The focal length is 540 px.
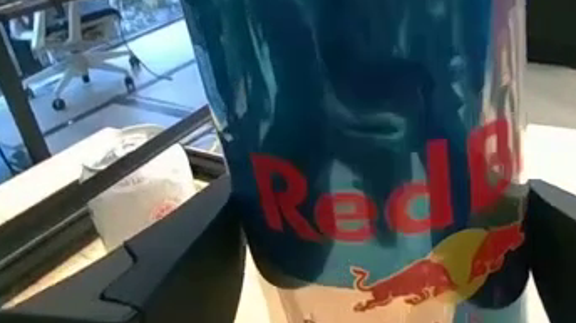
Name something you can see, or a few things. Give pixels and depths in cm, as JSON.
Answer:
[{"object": "can", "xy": [354, 56], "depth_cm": 7.0}]

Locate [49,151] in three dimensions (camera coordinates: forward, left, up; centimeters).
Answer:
(251.5, 104.1, 5.1)

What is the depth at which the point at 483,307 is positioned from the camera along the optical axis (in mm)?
88

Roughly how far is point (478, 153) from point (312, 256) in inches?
1.18

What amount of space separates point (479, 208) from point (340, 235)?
0.021m

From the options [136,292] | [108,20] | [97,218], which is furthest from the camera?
[108,20]

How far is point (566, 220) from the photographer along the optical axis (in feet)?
0.277

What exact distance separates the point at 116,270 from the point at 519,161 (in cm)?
6.1

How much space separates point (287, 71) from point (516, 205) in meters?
0.044

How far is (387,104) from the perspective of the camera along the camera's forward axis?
72 millimetres

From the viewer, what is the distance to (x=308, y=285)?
0.089 metres

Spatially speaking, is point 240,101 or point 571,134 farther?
point 571,134

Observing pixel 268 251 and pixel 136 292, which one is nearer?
pixel 136 292

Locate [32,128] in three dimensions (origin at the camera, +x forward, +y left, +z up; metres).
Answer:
(2.418, 1.074, 0.149)

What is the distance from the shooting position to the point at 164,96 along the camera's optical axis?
2.950 metres

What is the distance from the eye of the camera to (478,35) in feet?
0.232

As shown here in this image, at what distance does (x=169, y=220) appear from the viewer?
0.283 feet

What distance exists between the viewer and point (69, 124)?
2830 mm
